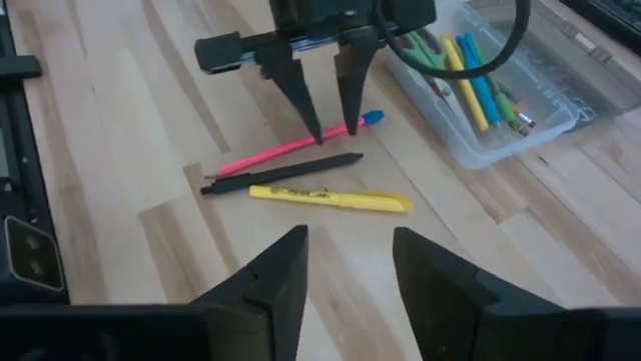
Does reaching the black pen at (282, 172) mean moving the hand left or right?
left
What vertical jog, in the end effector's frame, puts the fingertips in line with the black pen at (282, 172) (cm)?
3.5 cm down
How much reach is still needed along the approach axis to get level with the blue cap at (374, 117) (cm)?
about 23.3 cm
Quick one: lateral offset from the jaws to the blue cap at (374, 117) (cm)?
4.1 cm to the right
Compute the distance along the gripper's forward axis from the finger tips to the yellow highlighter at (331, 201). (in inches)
about 6.0 in
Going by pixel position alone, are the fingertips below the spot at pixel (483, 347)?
no
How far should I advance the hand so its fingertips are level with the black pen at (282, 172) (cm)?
about 17.1 cm
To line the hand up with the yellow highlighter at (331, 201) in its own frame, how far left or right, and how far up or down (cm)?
0.4 cm to the left, then 5.4 cm down
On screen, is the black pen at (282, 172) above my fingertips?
yes
